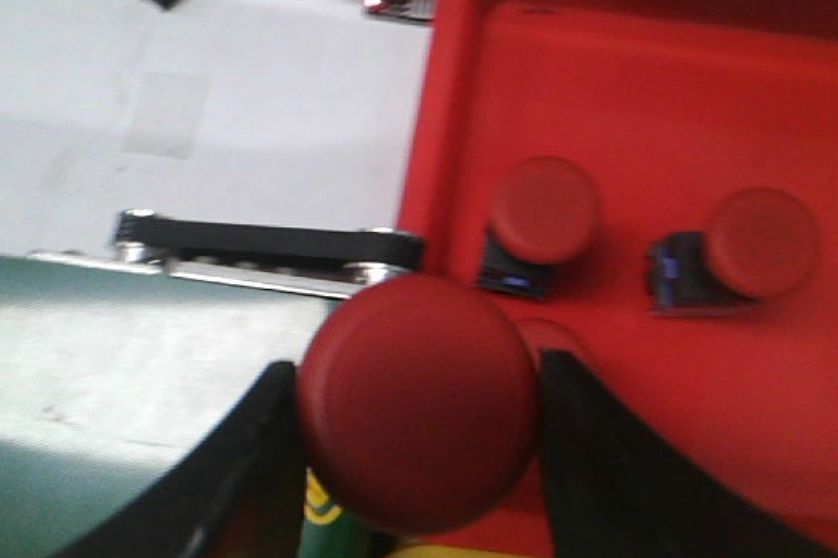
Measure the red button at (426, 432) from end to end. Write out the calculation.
Real size: about 3.6 cm
Edge pixels: (389, 281), (450, 528)
Size in pixels = sqrt((450 - 389)^2 + (528 - 281)^2) = 254 px
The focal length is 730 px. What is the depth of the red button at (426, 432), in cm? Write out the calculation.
Depth = focal length * real size / size in pixels = 730 * 3.6 / 254 = 10.3 cm
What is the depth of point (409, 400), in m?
0.105
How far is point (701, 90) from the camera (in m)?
0.347
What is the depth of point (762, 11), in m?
0.337
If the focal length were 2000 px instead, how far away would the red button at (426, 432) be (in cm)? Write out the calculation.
Depth = focal length * real size / size in pixels = 2000 * 3.6 / 254 = 28.3 cm
